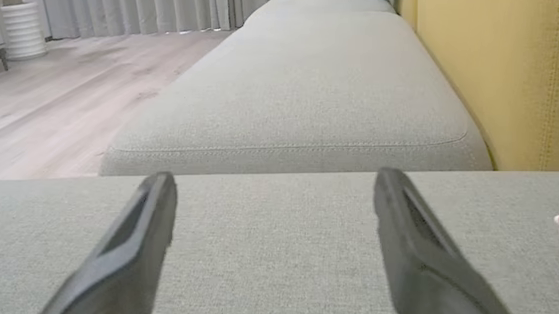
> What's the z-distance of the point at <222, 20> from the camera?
Maybe 3.82 metres.
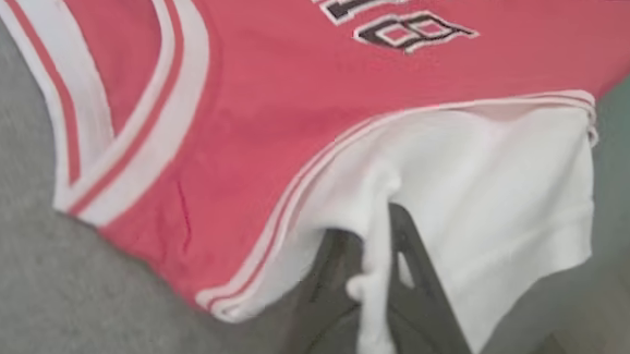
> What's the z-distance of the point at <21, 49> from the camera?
Maybe 0.20 metres.
